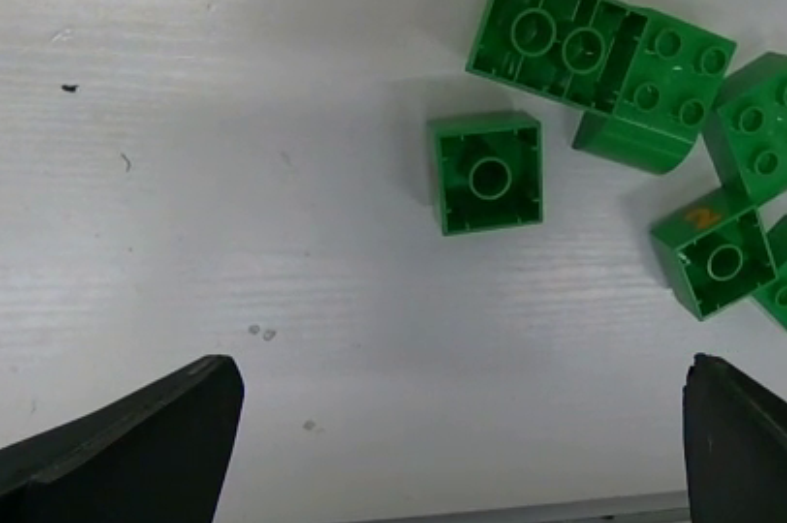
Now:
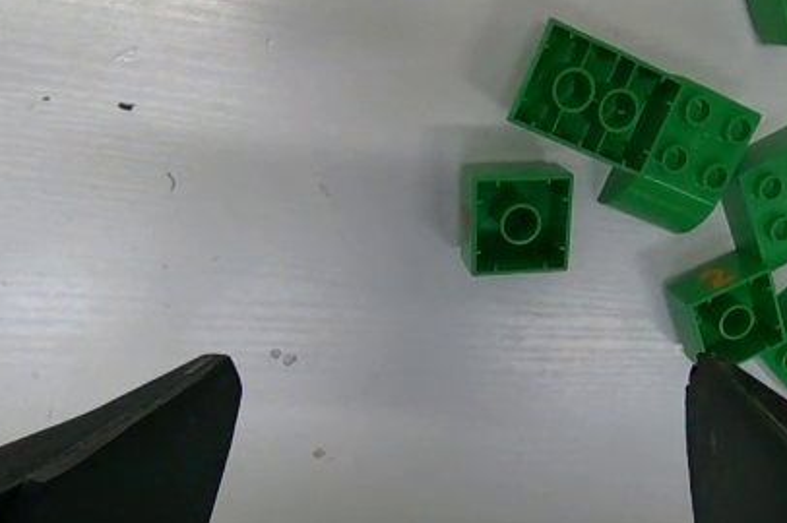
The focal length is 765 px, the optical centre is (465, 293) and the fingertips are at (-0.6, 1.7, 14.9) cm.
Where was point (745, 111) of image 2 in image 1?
[718, 40]
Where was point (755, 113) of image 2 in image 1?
[729, 41]
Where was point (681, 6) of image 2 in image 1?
out of view
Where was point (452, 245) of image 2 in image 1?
[423, 205]
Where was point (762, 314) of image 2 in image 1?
[752, 252]
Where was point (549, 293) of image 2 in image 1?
[528, 246]
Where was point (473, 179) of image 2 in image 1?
[436, 135]
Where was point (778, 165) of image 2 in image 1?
[758, 95]
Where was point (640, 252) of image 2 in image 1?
[620, 197]
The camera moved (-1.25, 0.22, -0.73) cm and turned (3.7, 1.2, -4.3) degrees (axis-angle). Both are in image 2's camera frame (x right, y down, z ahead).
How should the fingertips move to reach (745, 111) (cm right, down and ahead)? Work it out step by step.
Match in image 1: (718, 40)
Lens distortion: small
Corrected for the turn = (718, 40) rotated by (-3.7, -1.2, 4.3) degrees = (712, 114)
Parallax in x = 712 - 745 = -33 px
Pixels from centre = 712 - 465 = 247 px
Depth = (focal length · move right - pixels from centre · move ahead) / parallax = (765 · (-1.25) - 247 · (-0.73)) / (-33) = (-956.25 - (-180.31)) / (-33) = -775.94 / (-33) = 23.5 cm
Right of the camera = (x - centre x) · depth / focal length = (745 - 465) · 23.5 / 765 = 8.6 cm
Down from the camera = (y - centre y) · depth / focal length = (111 - 293) · 23.5 / 765 = -5.6 cm
Offset = (right, down, depth) - fingertips = (8.6, -5.6, 23.5) - (-0.6, 1.7, 14.9) = (9.2, -7.3, 8.6) cm
Would the fingertips close on that exact spot? no
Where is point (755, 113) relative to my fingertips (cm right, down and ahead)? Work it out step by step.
Match in image 1: (729, 41)
Lens distortion: small
Corrected for the turn = (729, 41) rotated by (-3.7, -1.2, 4.3) degrees = (722, 115)
Parallax in x = 722 - 755 = -33 px
Pixels from centre = 722 - 465 = 257 px
Depth = (focal length · move right - pixels from centre · move ahead) / parallax = (765 · (-1.25) - 257 · (-0.73)) / (-33) = (-956.25 - (-187.61)) / (-33) = -768.64 / (-33) = 23.3 cm
Right of the camera = (x - centre x) · depth / focal length = (755 - 465) · 23.3 / 765 = 8.8 cm
Down from the camera = (y - centre y) · depth / focal length = (113 - 293) · 23.3 / 765 = -5.5 cm
Offset = (right, down, depth) - fingertips = (8.8, -5.5, 23.3) - (-0.6, 1.7, 14.9) = (9.4, -7.2, 8.4) cm
Would the fingertips close on that exact spot? no
